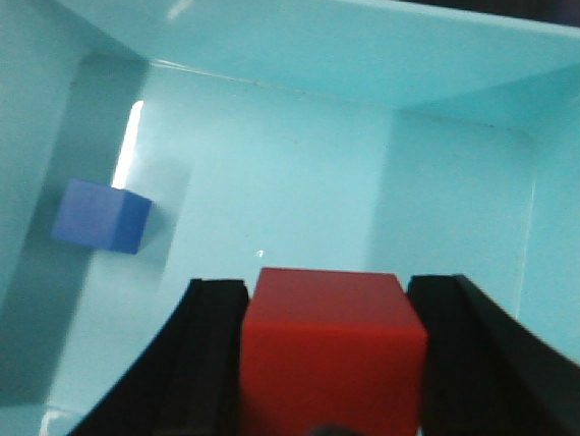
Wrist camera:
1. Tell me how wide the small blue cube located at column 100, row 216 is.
About 1.3in, judging by the image.
